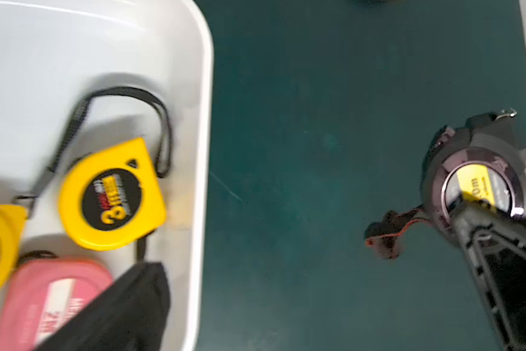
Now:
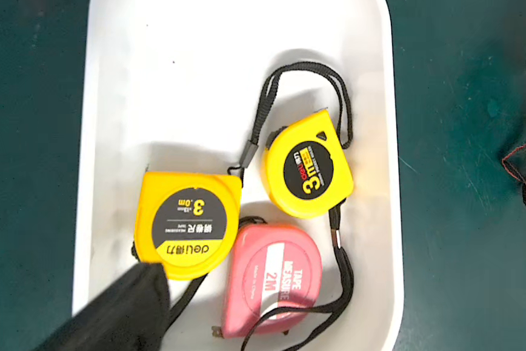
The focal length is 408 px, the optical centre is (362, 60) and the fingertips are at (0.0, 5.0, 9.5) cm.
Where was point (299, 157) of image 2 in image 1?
[101, 186]
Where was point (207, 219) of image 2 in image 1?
out of view
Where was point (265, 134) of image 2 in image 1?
[67, 160]
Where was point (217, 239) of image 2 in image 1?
out of view
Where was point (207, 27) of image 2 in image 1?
[9, 43]
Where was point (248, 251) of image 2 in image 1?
[26, 289]
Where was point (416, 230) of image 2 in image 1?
[234, 259]
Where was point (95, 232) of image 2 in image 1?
out of view
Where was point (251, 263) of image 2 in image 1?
[27, 302]
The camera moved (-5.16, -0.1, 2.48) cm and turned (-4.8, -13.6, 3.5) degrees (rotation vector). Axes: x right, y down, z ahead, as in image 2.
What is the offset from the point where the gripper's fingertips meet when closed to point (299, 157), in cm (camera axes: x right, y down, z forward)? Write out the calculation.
Match in image 1: (101, 186)
Lens distortion: small
Corrected for the turn = (101, 186) rotated by (4.8, 13.6, -3.5) degrees = (231, 149)
Disparity in x = 231 − 299 = -68 px
Pixels from centre = 231 − 362 = -131 px
Depth = (focal length × move right − pixels from centre × move ahead) ÷ disparity = (408 × (-5.16) − (-131) × 2.48) ÷ (-68) = (-2105.28 − (-324.88)) ÷ (-68) = -1780.4 ÷ (-68) = 26.2 cm
Right of the camera ≈ -4.0 cm
Down from the camera ≈ 5.8 cm
Offset = (right, down, depth) − fingertips = (-4.0, 5.8, 26.2) − (0.0, 5.0, 9.5) = (-4.0, 0.8, 16.7) cm
Is that point where the fingertips would close? no
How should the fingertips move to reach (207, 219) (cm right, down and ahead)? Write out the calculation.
Match in image 1: out of view, so can't triangulate
Estimated depth ≈ 23.2 cm
Right of the camera ≈ -8.8 cm
Down from the camera ≈ 8.4 cm
Offset = (right, down, depth) − fingertips = (-8.8, 8.4, 23.2) − (0.0, 5.0, 9.5) = (-8.8, 3.4, 13.7) cm
Is that point where the fingertips would close? no
